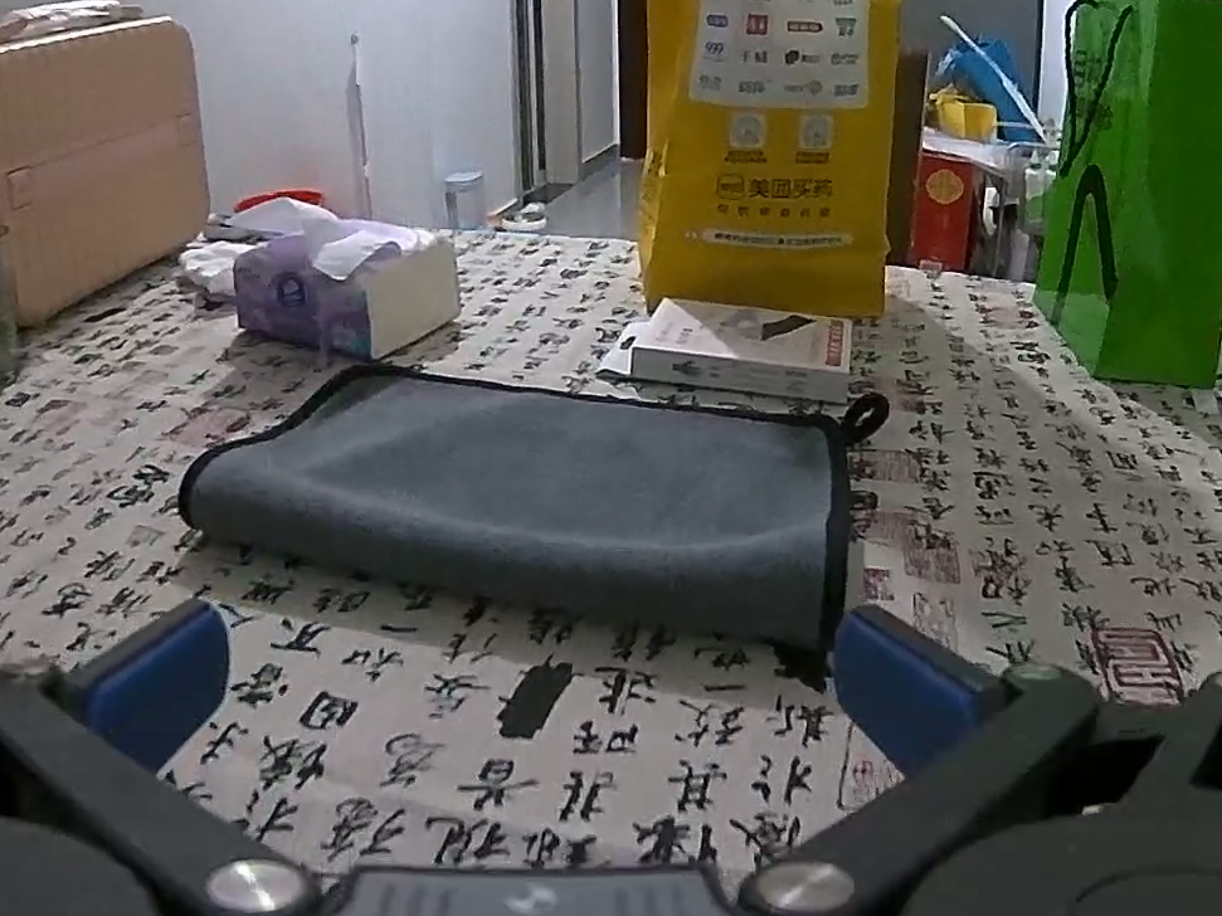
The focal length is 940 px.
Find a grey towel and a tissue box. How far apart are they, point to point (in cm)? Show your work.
Grey towel: at (612, 508), depth ≈ 40.1 cm
Tissue box: at (381, 305), depth ≈ 59.8 cm
Gap in the image plane ≈ 17.0 cm
Depth gap = 59.8 - 40.1 = 19.7 cm
Distance = √(gap in the image plane² + depth gap²) = √(17.0² + 19.7²) = 26.0 cm
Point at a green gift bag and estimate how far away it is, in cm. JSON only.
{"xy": [1150, 167], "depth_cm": 48.9}
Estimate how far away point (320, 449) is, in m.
0.455
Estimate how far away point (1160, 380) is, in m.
0.537
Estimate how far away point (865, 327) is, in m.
0.644
